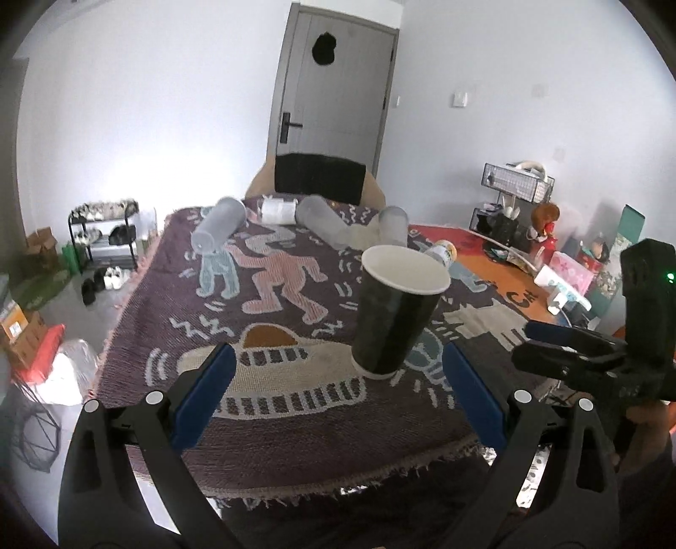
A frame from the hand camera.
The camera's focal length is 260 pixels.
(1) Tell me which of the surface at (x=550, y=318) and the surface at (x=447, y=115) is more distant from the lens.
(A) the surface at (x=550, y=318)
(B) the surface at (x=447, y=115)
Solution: B
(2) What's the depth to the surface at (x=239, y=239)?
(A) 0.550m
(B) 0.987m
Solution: A
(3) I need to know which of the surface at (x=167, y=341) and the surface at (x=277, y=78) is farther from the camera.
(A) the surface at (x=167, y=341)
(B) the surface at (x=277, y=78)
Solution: B
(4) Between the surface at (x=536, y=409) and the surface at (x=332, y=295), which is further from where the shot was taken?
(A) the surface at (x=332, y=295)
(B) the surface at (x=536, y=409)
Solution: A
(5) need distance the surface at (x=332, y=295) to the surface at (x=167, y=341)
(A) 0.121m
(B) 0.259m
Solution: B
